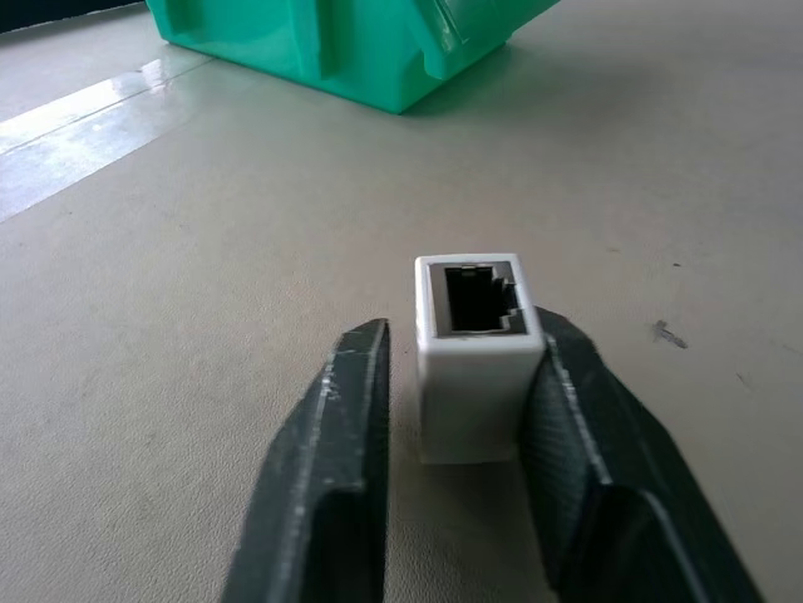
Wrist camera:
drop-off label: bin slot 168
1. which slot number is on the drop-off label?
Slot 168
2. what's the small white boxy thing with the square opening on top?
It looks like an Ethernet coupler with an RJ45-style socket.
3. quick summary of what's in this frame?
Two dark gripper fingers are on either side of a small white network coupler on a greyish-tan surface, with part of a green plastic bin behind it.
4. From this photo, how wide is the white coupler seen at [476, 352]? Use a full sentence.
In reality, the white coupler seen at [476, 352] is 0.020 metres wide.
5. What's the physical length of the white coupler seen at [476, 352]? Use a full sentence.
The maximum extent of the white coupler seen at [476, 352] is roughly 0.038 metres.
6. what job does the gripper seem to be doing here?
It seems to be picking up or placing a small part on the table.
